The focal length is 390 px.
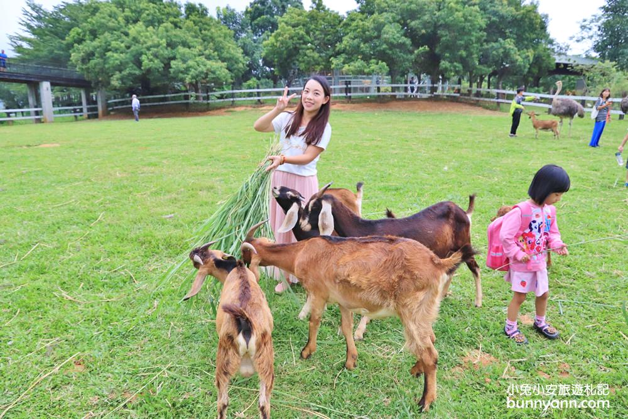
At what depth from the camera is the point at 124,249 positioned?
195 inches

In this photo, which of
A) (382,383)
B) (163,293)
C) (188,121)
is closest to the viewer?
(382,383)

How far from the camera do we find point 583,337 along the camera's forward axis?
3295 millimetres

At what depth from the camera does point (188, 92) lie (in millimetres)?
30344

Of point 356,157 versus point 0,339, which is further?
point 356,157

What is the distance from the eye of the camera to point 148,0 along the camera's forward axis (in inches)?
1158

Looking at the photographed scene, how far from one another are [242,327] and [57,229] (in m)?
4.61

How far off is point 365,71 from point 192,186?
17535 mm

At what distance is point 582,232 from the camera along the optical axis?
5.24 meters

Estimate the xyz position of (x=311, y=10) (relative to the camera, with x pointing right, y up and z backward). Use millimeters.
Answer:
(-153, 13819, -27203)

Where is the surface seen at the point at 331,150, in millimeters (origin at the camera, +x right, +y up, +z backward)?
(488, 1669, -11047)

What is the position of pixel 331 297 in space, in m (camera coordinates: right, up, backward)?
(0.13, -0.66, -2.93)

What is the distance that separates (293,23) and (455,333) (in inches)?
1095

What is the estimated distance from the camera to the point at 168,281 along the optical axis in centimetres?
375

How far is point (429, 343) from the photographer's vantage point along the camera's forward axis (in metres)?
2.62

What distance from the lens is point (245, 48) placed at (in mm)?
35344

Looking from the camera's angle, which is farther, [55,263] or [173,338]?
[55,263]

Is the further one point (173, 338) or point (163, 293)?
point (163, 293)

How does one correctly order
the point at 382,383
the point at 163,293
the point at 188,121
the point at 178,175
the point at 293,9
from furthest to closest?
the point at 293,9
the point at 188,121
the point at 178,175
the point at 163,293
the point at 382,383

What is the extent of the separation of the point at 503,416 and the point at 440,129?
13.8 meters

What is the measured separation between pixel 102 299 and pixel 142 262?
79cm

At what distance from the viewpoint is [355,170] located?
863 cm

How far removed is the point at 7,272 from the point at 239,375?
327 cm
